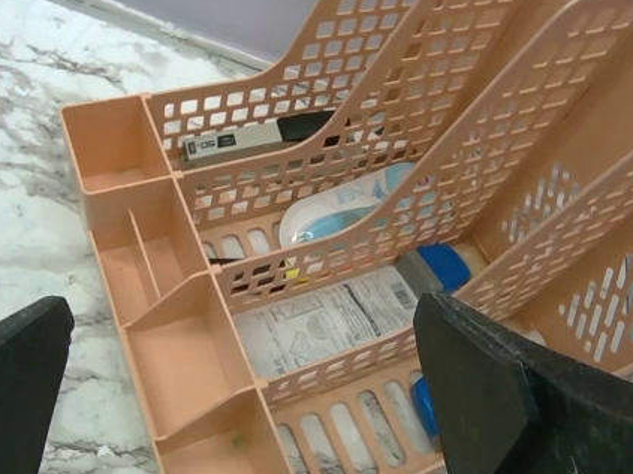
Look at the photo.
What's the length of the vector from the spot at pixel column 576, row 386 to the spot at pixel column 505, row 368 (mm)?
I get 13 millimeters.
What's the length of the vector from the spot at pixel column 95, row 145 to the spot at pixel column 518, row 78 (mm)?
I get 311 millimeters.
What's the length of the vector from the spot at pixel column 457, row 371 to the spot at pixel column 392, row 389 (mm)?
I get 349 millimeters.
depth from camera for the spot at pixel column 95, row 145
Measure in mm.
The camera is 455 millimeters from the spot at pixel column 95, row 145.
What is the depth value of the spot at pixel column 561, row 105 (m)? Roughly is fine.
About 0.40 meters.
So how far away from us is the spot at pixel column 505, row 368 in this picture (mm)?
Depth: 99 millimeters.
